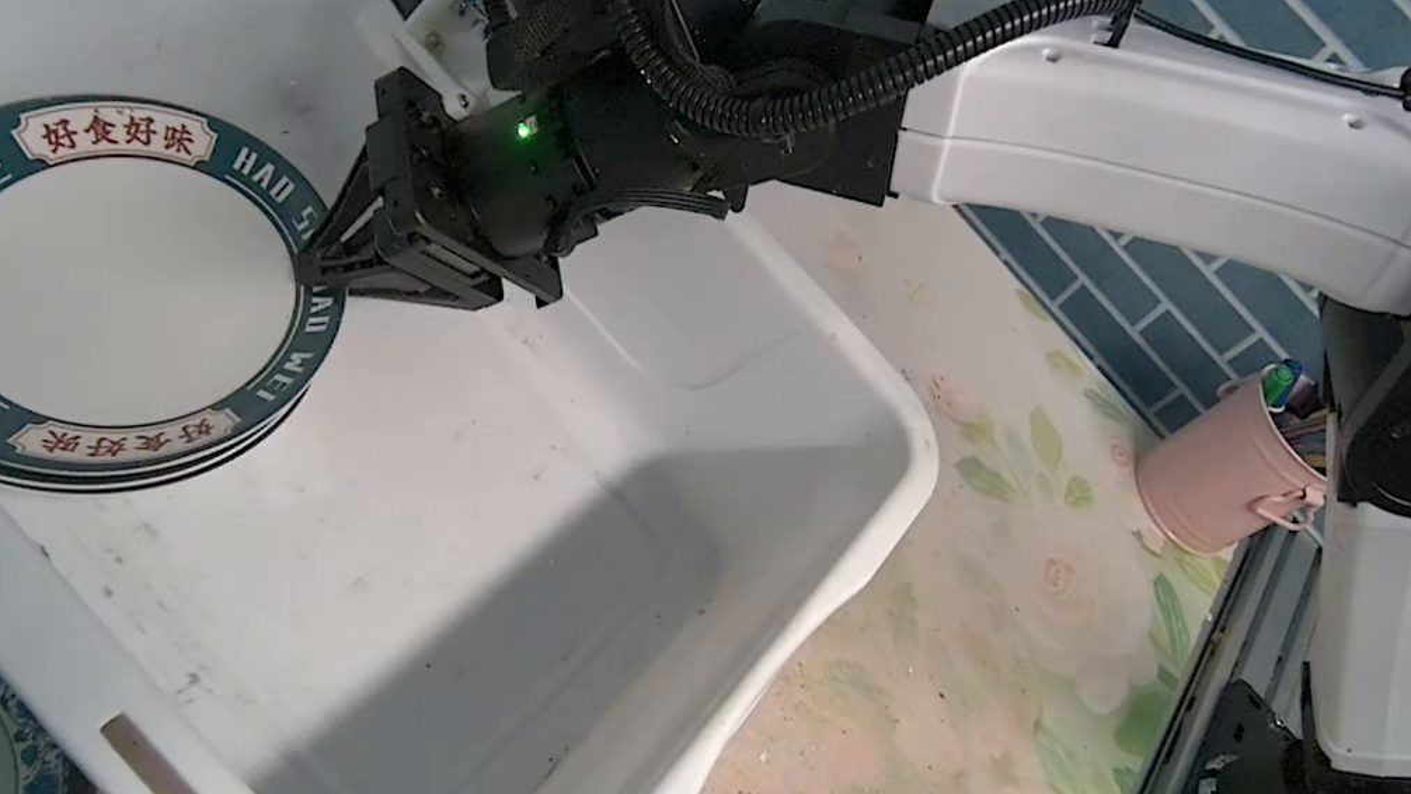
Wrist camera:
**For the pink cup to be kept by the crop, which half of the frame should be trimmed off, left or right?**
Left

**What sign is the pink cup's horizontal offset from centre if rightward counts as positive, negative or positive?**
Positive

